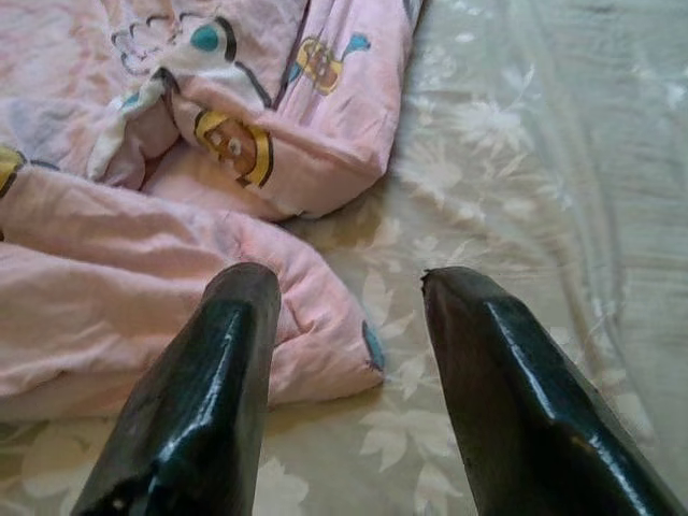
Input: what is the distance from camera to the point at (458, 128) minus the distance to the point at (372, 138)
Output: In this image, the point at (458, 128) is behind the point at (372, 138) by roughly 6.2cm.
Input: What distance is the point at (55, 389) from the camera at?
Output: The range from the camera to the point at (55, 389) is 26.4cm.
Input: What's the distance to the point at (389, 438) from the camera position?
Output: Looking through the camera, the point at (389, 438) is about 29.5cm away.
Input: Looking at this photo, what's the depth of the point at (215, 252)?
Output: The point at (215, 252) appears at a camera distance of 29.3cm.
Input: what depth is the point at (281, 44) at
Output: Relative to the camera, the point at (281, 44) sits at a depth of 45.8cm.
Input: Roughly how far is the point at (604, 80) from the point at (55, 389) in the actual scene?
Output: The Euclidean distance from the point at (604, 80) to the point at (55, 389) measures 62.8cm.
Input: The point at (604, 80): less than 100cm from camera? Write 1 for yes and 0 for no.
Output: 1
